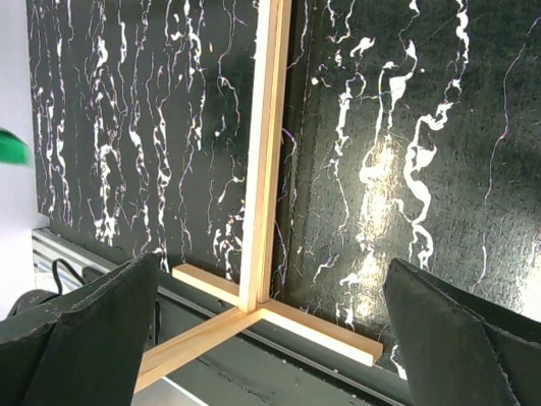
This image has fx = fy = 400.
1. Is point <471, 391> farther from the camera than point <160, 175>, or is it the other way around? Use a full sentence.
Looking at point <471, 391> and point <160, 175>, the one further back is point <160, 175>.
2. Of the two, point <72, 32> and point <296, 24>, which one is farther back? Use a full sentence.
Of the two, point <72, 32> and point <296, 24>, the farther is point <72, 32>.
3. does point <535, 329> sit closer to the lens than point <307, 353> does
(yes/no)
Yes.
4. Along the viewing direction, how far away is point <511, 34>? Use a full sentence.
The camera sees point <511, 34> at a depth of 27.7 centimeters.
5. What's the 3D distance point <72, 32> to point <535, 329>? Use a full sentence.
In the real scene, point <72, 32> and point <535, 329> are separated by 70.5 centimeters, point to point.
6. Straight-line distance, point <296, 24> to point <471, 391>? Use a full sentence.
Between point <296, 24> and point <471, 391>, the distance is 36.2 centimeters.
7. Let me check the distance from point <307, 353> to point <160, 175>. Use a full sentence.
Point <307, 353> and point <160, 175> sit about 29.1 centimeters from each other.
